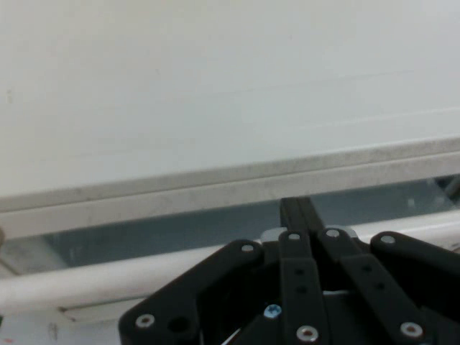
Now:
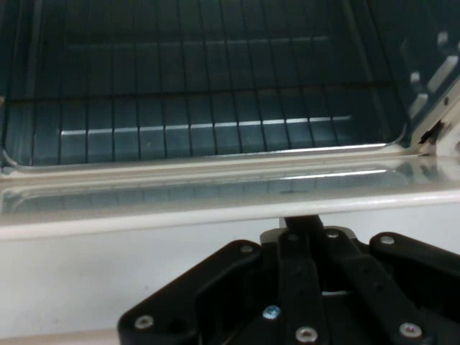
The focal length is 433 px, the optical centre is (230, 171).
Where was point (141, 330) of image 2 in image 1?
on the gripper
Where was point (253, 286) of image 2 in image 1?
moved
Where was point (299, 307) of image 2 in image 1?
on the gripper
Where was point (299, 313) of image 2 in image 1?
on the gripper
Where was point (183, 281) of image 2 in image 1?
on the gripper
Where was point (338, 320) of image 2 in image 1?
on the gripper
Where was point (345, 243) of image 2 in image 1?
on the gripper
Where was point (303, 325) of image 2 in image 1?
on the gripper
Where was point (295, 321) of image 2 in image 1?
on the gripper
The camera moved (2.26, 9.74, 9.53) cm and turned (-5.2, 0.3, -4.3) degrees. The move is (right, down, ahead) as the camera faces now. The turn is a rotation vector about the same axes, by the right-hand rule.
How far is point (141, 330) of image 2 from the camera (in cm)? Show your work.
Same point in image 1: it moves with the camera, so can't triangulate
Depth ~ 10.2 cm
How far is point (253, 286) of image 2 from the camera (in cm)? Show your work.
Same point in image 1: it moved, so can't triangulate
Depth ~ 13.8 cm
